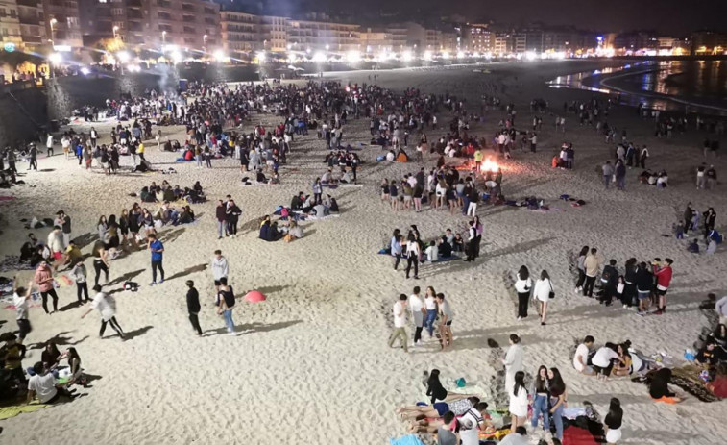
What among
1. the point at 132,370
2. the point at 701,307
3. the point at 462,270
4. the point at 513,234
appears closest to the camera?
the point at 132,370

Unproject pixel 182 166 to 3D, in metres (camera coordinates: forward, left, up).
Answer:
(26.38, 8.90, 2.75)

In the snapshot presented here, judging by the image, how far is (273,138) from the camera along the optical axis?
92.5ft

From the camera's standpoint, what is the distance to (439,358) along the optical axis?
10219 mm

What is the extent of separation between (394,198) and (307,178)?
5.86 meters

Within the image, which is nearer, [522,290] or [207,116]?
[522,290]

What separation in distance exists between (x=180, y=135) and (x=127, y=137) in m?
6.21

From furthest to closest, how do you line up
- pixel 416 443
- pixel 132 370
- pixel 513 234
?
pixel 513 234 → pixel 132 370 → pixel 416 443

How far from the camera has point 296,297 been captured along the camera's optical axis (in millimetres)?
12906

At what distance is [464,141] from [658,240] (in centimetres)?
1298

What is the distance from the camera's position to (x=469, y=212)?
18.5 meters

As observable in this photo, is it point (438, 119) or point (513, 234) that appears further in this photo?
point (438, 119)

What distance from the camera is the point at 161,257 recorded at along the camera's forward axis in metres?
13.7

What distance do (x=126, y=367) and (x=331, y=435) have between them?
442cm

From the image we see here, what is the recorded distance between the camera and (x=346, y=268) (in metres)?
14.6

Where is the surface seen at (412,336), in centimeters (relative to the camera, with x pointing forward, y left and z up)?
(1098, -101, -235)

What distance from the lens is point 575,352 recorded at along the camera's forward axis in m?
10.0

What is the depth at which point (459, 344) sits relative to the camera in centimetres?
1068

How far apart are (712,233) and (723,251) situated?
699 mm

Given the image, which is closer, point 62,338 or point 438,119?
point 62,338

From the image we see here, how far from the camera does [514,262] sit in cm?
1480

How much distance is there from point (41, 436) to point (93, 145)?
78.7 feet

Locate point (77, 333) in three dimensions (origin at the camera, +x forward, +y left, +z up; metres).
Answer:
(11.41, 6.10, -2.36)
